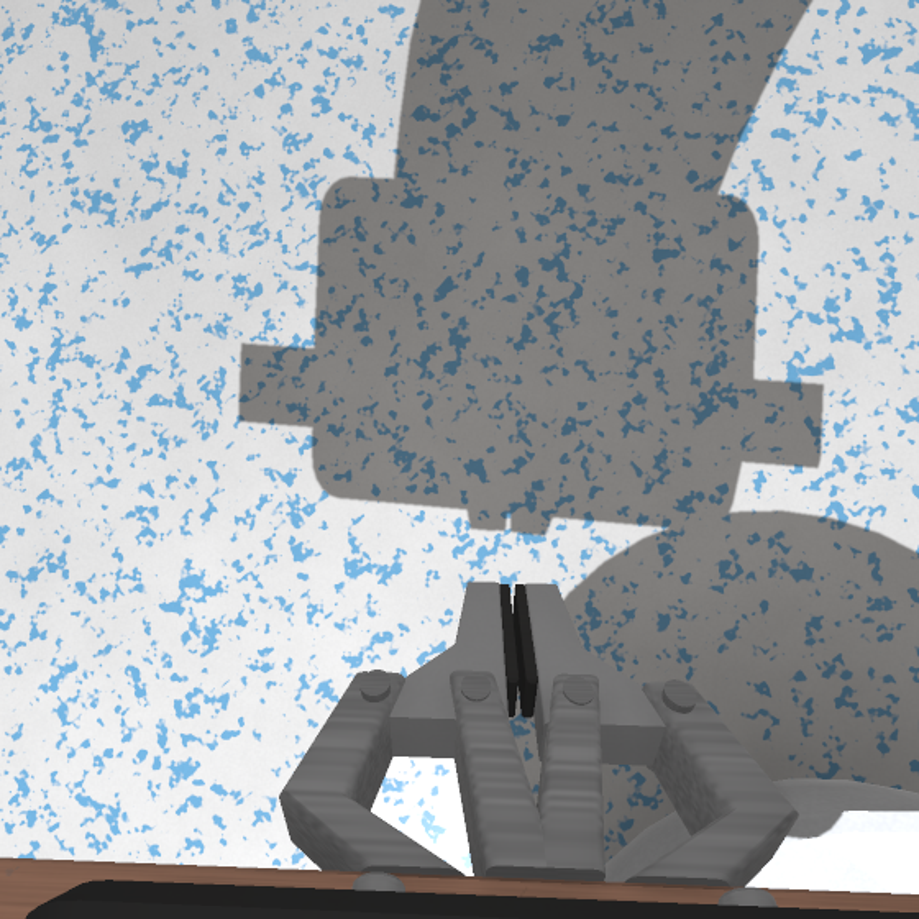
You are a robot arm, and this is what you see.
[INFO] required lateral move for pixel <128, 383>: Left.
[INFO] pixel <109, 220> L/R of the fingertips: Left.
[INFO] lateral correction for pixel <647, 153>: 3.5 centimetres right.
[INFO] fingers to pixel <647, 153> forward along the approach axis: 6.8 centimetres.
